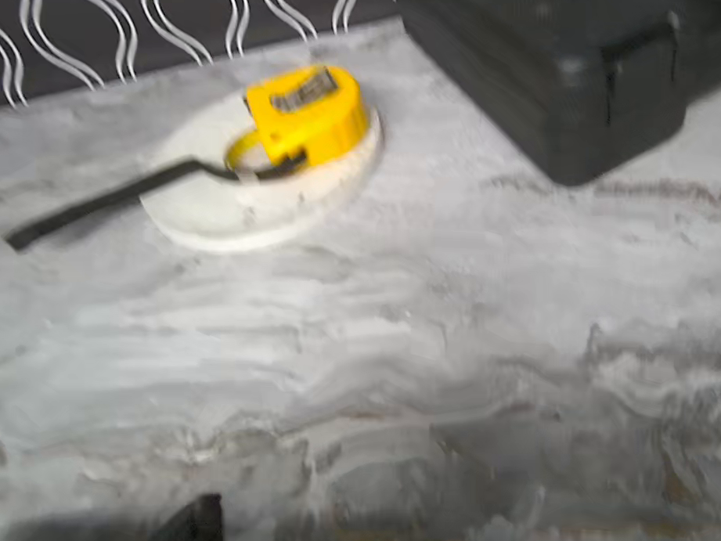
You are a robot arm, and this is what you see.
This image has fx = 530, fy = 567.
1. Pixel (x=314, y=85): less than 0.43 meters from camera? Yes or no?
yes
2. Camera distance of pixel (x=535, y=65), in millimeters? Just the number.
204
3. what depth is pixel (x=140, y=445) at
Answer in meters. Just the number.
0.216
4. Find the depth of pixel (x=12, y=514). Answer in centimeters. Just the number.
21.4
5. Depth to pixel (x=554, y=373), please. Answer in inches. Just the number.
7.1
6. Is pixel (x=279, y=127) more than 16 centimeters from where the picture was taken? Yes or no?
yes
